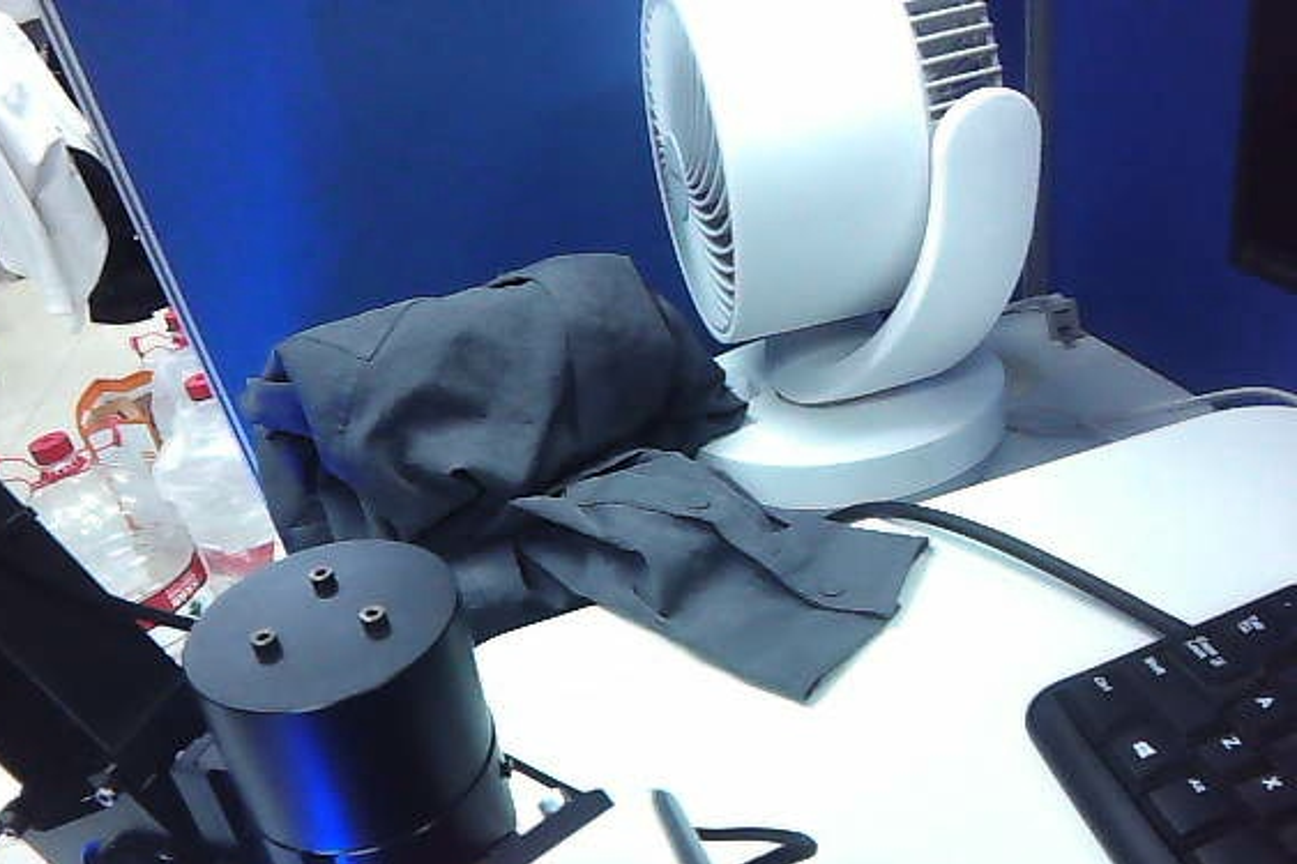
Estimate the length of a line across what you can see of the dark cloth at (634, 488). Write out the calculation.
Actual size ≈ 30.5 cm
Edges: (310, 330), (889, 613)
Size in the image = sqrt((889 - 310)^2 + (613 - 330)^2) = 644 px
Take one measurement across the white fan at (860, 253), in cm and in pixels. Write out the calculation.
Actual size ≈ 18.6 cm
Edges: (678, 253), (1024, 253)
Size in the image = 1024 - 678 = 346 px
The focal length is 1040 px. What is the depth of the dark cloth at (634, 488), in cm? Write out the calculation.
Distance from the camera = focal length * actual size / size in the image = 1040 * 30.5 / 644 = 49.3 cm
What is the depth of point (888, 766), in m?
0.400
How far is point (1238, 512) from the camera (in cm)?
46.5
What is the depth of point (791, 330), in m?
0.619
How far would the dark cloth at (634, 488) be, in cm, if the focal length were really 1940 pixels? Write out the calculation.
Distance from the camera = focal length * actual size / size in the image = 1940 * 30.5 / 644 = 91.9 cm
